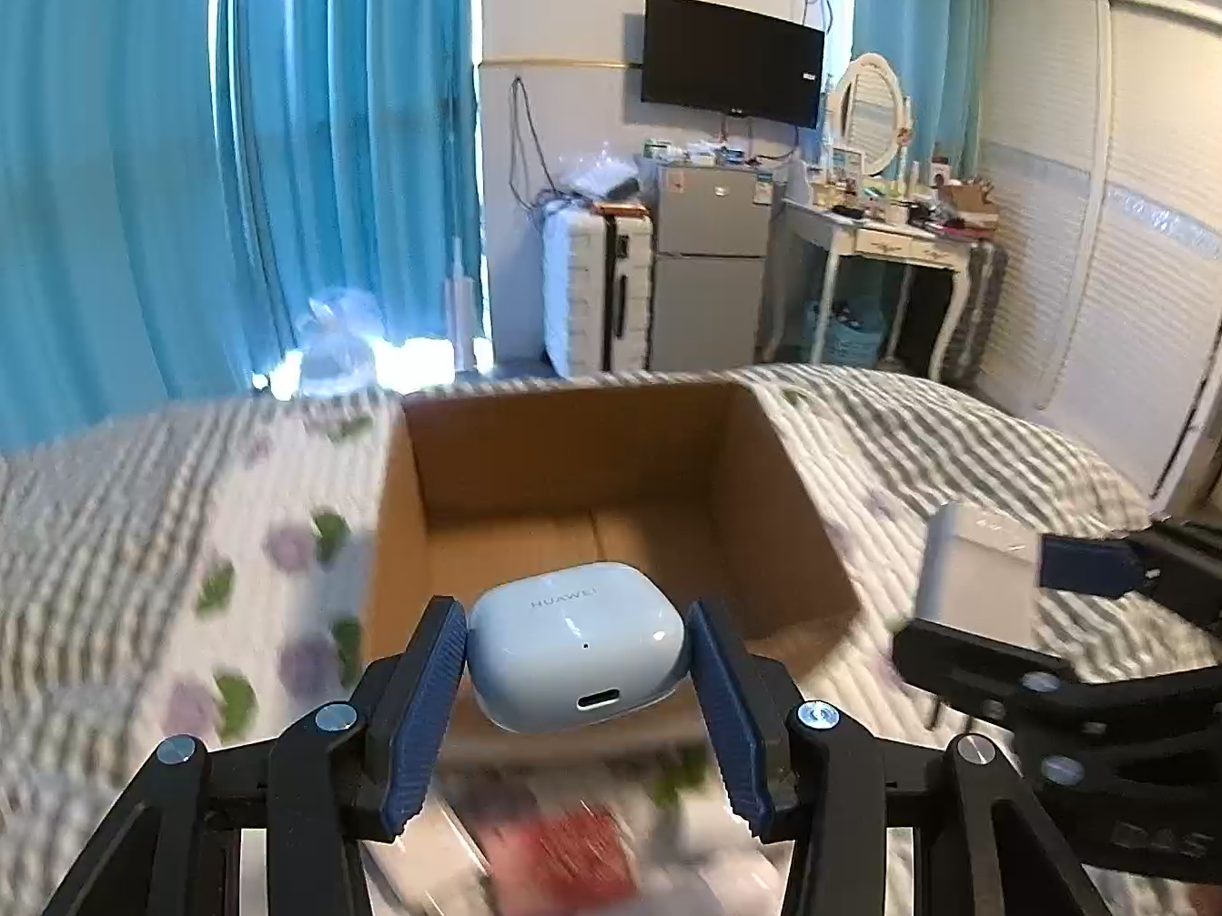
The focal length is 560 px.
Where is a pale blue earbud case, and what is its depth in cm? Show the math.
Position in the image: (575, 644)
Opposite edges: (468, 672), (685, 624)
Span in the image = √((685 − 468)² + (672 − 624)²) = 222 px
Physical span ≈ 4.6 cm
Distance = focal length × physical span / span in the image = 560 × 4.6 / 222 = 11.6 cm
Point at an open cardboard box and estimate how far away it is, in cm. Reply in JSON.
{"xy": [623, 474], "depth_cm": 39.0}
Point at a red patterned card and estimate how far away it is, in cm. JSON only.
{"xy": [578, 856], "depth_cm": 24.0}
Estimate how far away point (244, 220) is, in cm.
164.5
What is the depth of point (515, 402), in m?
0.340
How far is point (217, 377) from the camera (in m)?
1.536
